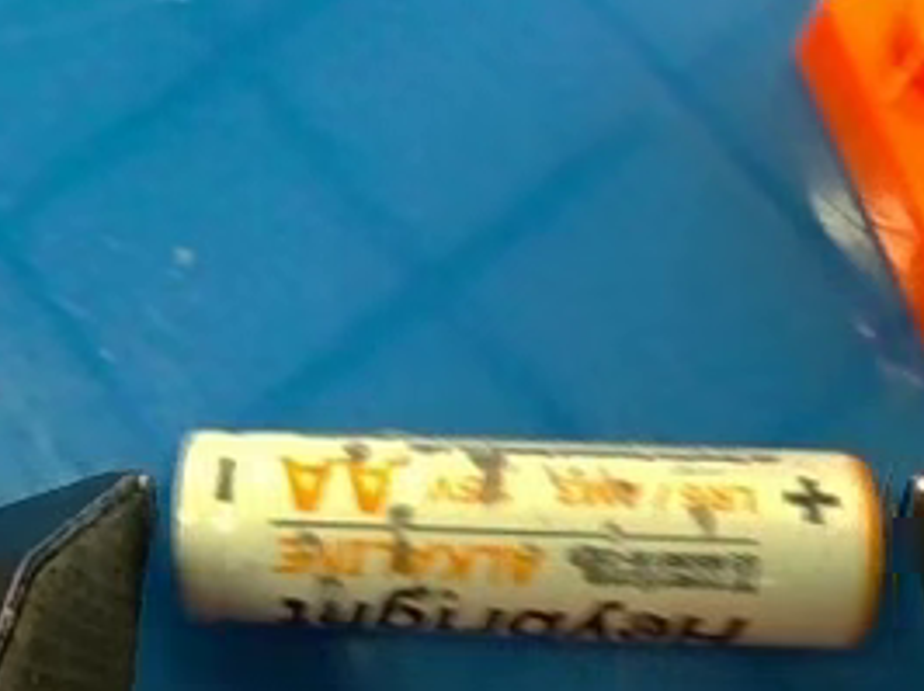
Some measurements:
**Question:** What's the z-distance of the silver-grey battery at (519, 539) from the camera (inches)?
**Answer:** About 4 inches

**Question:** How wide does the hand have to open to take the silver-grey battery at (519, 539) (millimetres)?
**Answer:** About 14 millimetres

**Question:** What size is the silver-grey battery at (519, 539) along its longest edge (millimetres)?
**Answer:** About 52 millimetres

